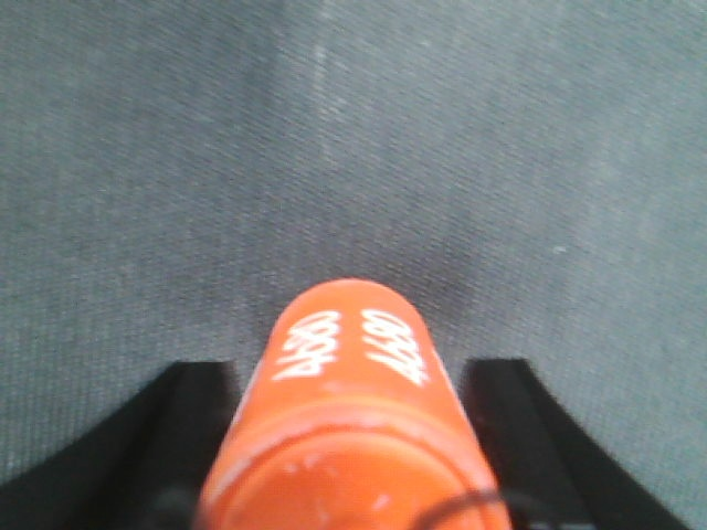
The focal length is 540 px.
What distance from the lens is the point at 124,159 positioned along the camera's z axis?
0.146m

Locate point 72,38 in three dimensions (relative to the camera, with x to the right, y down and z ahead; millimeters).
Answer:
(-70, -53, 144)

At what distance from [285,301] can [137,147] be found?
57 millimetres

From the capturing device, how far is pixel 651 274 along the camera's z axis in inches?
6.06

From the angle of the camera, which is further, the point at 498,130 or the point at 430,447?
the point at 498,130

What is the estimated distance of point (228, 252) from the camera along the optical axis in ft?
0.491

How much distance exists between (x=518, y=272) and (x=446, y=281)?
0.019 m

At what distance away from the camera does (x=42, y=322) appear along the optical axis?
15.5 cm

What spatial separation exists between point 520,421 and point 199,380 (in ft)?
0.184

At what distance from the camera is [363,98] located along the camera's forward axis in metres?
0.149

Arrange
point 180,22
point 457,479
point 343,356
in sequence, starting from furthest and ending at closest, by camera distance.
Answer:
point 180,22 > point 343,356 > point 457,479

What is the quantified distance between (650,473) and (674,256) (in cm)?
6.3

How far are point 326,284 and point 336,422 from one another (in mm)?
77

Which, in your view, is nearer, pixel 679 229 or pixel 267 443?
pixel 267 443

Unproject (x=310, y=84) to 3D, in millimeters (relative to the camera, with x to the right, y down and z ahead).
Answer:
(-8, -42, 148)

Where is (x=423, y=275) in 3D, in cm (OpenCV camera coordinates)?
(2.3, 1.0, 14.8)

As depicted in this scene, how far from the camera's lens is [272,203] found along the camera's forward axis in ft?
0.499

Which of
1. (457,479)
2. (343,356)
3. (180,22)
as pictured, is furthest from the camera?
(180,22)

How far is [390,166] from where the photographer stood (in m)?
0.145

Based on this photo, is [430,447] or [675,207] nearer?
[430,447]

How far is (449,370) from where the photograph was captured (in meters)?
0.158

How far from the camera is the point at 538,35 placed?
0.146 metres

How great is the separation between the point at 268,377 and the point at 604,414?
4.30 inches
